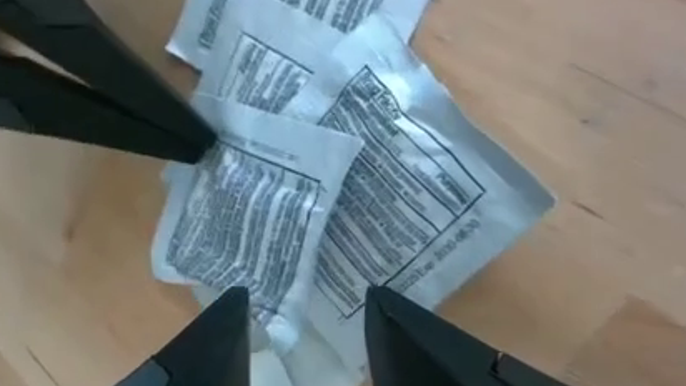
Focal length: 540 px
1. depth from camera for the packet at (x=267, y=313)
Depth: 4.9 in.
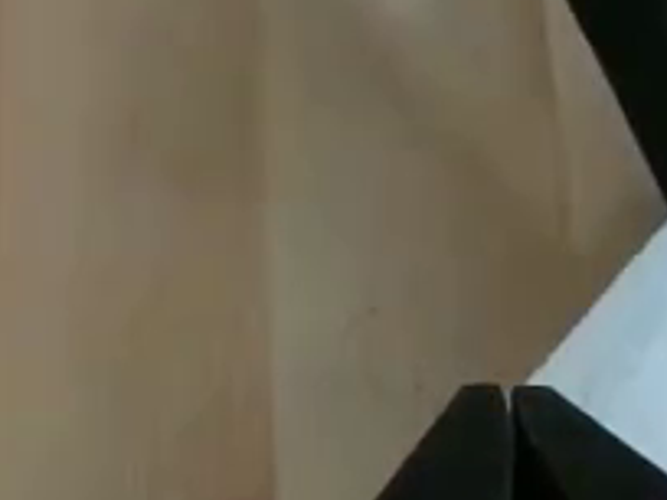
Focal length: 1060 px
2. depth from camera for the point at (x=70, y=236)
Depth: 6.6 in.
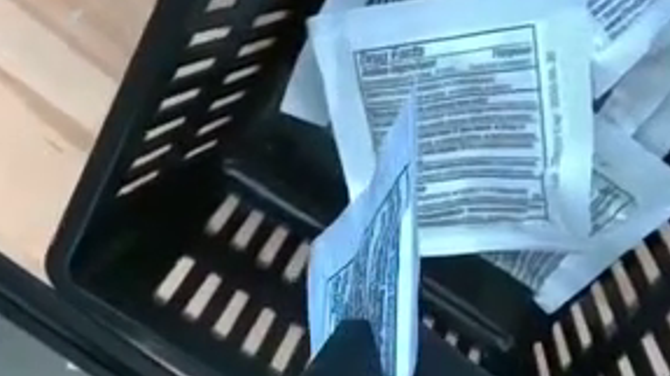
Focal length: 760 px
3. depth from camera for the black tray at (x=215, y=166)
Depth: 6.9 in.
